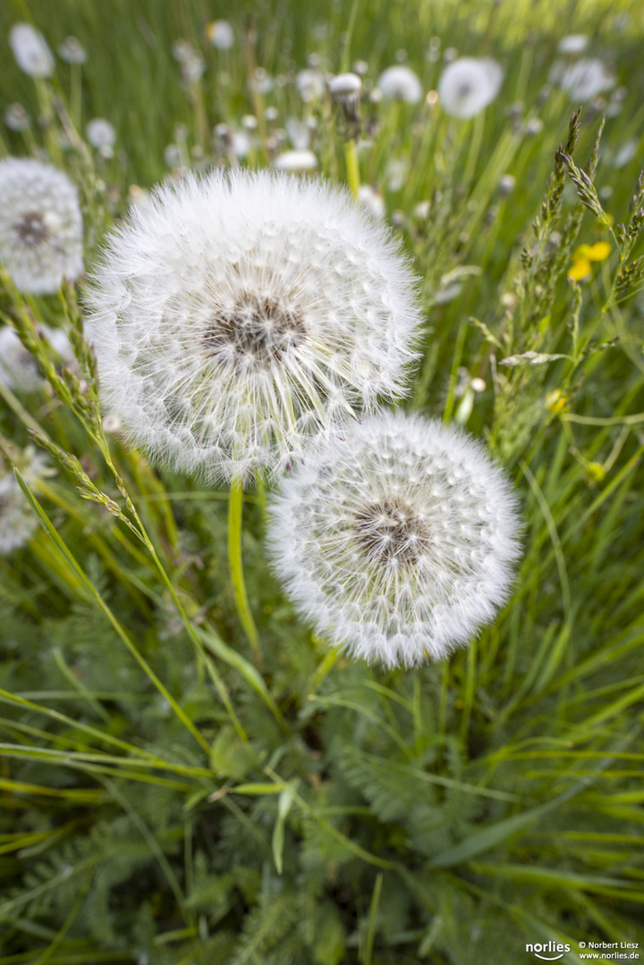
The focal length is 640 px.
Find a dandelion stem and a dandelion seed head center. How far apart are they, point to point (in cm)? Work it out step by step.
Dandelion stem: at (240, 568), depth: about 11.9 cm
Dandelion seed head center: at (256, 328), depth: about 10.3 cm
Offset in the image plane: about 4.1 cm
Depth offset = 11.9 - 10.3 = 1.6 cm
Total distance = sqrt(offset in the image plane^2 + depth offset^2) = sqrt(4.1^2 + 1.6^2) = 4.4 cm
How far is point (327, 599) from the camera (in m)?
0.115
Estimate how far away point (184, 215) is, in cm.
10.4
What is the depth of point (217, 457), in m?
0.101
